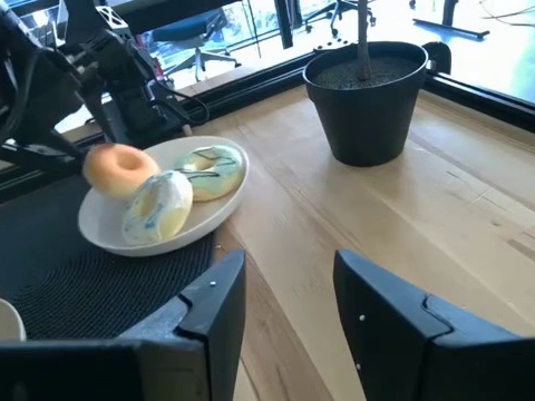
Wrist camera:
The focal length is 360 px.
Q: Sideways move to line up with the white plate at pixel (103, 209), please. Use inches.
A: 7.3 in to the left, roughly.
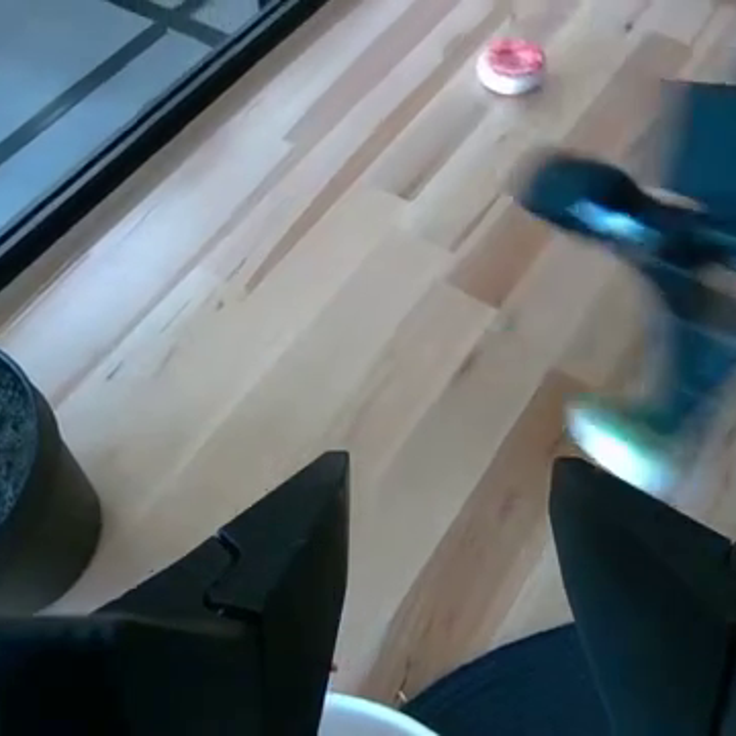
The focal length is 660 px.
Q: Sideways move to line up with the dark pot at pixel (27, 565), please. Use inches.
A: 6.5 in to the left, roughly.
